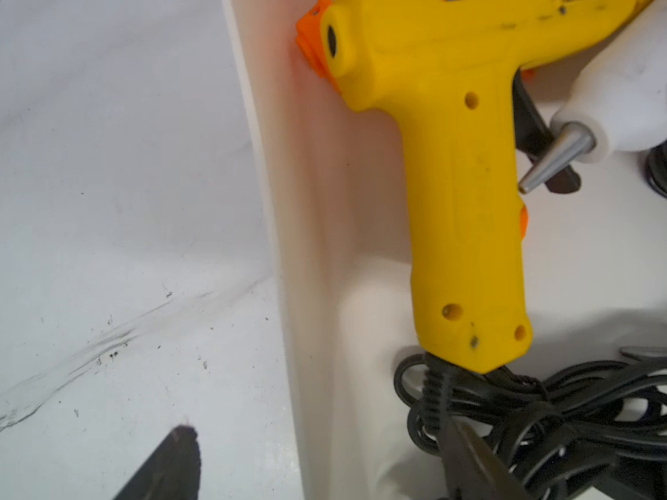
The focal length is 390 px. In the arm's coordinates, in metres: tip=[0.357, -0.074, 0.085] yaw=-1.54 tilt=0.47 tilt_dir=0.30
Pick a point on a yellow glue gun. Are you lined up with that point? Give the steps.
Yellow glue gun: at (458, 113)
Spot straight below the gripper: (328, 343)
Gap right in the image ≈ 0.040 m
Gap up in the image ≈ 0.078 m
Image right, in the arm's axes = (cos(yaw), sin(yaw)) = (cos(-1.54), sin(-1.54)) = (0.031, -1.000)
Image up, in the arm's axes = (-sin(yaw), cos(yaw)) = (1.000, 0.031)
Move = gap right * image right + gap up * image up = 0.040 * (0.031, -1.000) + 0.078 * (1.000, 0.031) = (0.079, -0.038) m
Goal = tip + move = (0.357, -0.074) + (0.079, -0.038) = (0.436, -0.112) m
Distance to move = sqrt(0.079^2 + (-0.038)^2) = 0.088 m
Lined up (within 0.02 m)? 0.088 >= 0.02, so no
